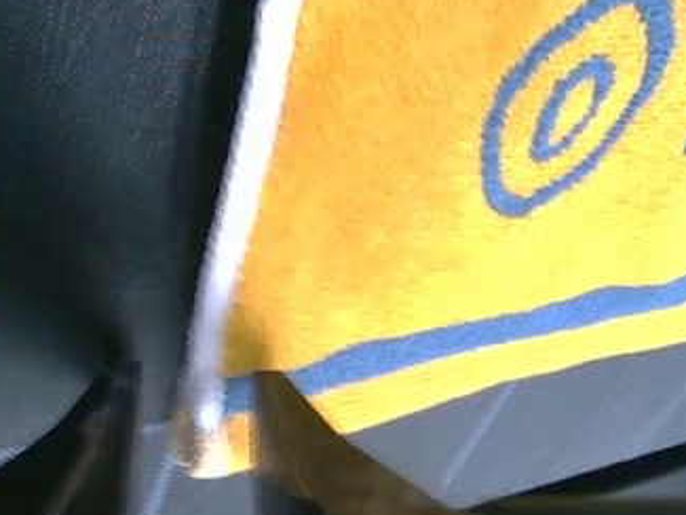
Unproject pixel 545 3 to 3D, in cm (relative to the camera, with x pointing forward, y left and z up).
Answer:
(13.9, -3.2, 4.0)

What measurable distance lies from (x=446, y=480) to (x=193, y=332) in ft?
0.448

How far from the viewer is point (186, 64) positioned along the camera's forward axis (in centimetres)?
11.3

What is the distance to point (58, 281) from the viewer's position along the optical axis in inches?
4.89

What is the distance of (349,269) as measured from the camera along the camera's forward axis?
0.503 feet

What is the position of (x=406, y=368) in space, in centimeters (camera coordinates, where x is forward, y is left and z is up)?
(18.5, -1.3, -2.4)

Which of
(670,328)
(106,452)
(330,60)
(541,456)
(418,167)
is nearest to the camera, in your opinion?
(106,452)

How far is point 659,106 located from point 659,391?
0.153 m

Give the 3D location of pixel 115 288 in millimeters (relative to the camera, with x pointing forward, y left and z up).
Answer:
(131, 37, -5)

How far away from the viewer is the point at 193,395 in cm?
14.9

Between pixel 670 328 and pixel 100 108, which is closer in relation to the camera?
pixel 100 108

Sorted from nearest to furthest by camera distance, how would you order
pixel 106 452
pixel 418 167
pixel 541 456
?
pixel 106 452
pixel 418 167
pixel 541 456

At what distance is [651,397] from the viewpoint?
0.993 feet

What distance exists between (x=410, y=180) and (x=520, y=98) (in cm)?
2.4

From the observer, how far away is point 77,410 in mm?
115

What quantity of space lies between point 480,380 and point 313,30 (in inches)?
4.69

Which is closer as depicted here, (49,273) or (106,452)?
(106,452)

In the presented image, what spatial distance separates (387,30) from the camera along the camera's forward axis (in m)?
0.124

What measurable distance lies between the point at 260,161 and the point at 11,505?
2.45 inches

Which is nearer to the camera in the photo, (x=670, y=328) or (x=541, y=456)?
(x=670, y=328)

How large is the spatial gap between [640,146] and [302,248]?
8.1 cm

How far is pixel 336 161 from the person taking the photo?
13.5 centimetres

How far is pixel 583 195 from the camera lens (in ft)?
0.598
